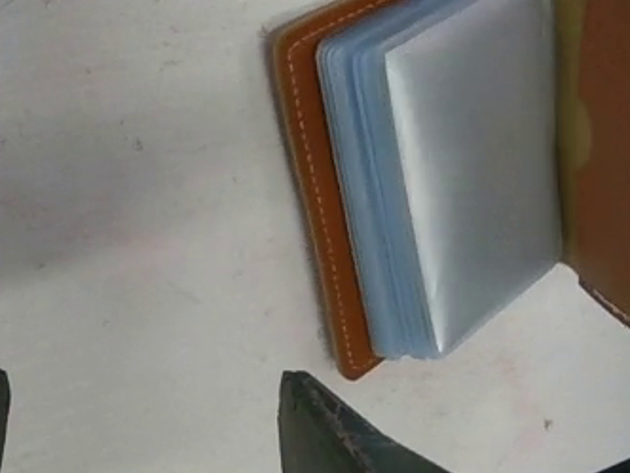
Query: Give me the range from the camera to the spot at pixel (x=46, y=200). Round it.
Result: 0.18 m
Query: Give me the range from the camera to the spot at pixel (x=245, y=422). Round it.
Result: 0.24 m
Query: Give me the range from the camera to the spot at pixel (x=226, y=76). Round it.
Result: 0.20 m
Query: Give me the range from the camera to the spot at pixel (x=492, y=103). Round it.
Result: 0.22 m
